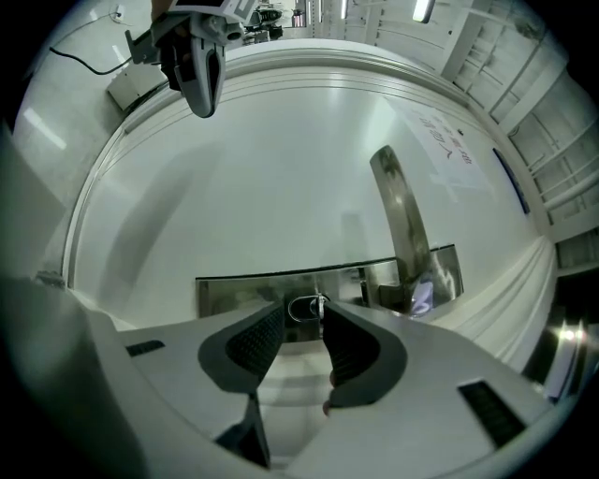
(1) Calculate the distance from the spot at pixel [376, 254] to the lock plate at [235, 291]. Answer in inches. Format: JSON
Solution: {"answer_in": 6.2}
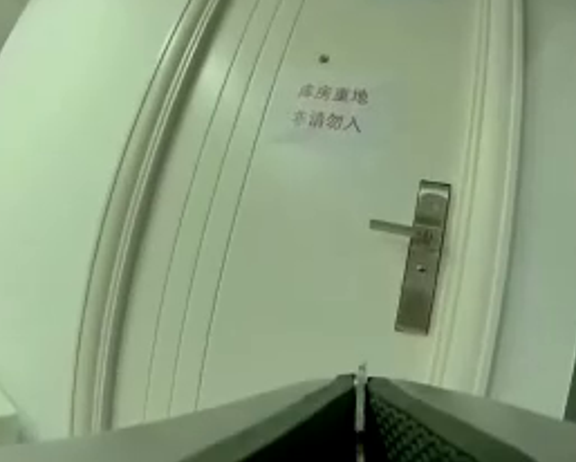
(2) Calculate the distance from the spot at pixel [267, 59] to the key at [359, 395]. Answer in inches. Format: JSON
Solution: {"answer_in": 39.9}
